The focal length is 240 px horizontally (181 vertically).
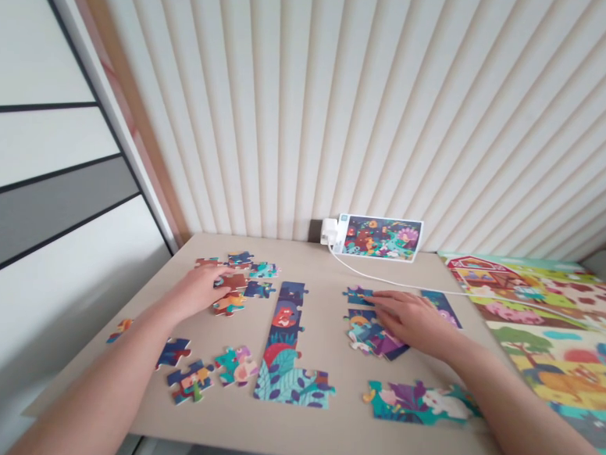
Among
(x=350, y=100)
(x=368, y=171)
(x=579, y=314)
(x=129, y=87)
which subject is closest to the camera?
(x=129, y=87)

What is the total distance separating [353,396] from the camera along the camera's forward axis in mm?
283

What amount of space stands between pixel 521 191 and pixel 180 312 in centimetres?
63.0

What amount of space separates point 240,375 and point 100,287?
32.7 centimetres

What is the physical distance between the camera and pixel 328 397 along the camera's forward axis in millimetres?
279

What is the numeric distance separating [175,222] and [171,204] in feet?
0.220

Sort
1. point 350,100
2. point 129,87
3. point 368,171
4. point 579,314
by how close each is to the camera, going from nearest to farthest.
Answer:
point 129,87 → point 579,314 → point 350,100 → point 368,171

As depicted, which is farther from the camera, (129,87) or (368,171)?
(368,171)

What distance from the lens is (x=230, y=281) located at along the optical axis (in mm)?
431

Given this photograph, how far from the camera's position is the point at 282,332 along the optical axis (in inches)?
13.90

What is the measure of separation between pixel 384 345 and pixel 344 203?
99.3 cm

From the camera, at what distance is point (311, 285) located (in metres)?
0.449

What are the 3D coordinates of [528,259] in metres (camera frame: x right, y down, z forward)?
(0.511, 0.098, 0.579)

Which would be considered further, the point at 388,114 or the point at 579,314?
the point at 388,114

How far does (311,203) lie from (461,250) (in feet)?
2.560

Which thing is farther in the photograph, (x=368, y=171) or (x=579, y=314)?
(x=368, y=171)

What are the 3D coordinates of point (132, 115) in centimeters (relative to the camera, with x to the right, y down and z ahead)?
(-29.3, -25.4, 41.1)

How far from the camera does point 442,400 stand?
289mm

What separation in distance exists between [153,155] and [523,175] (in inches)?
26.68

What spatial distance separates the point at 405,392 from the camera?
293 mm

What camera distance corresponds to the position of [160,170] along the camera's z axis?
484 millimetres

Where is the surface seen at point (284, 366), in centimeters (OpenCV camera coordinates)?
(-2.5, 24.3, 30.7)

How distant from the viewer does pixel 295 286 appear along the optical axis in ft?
1.455
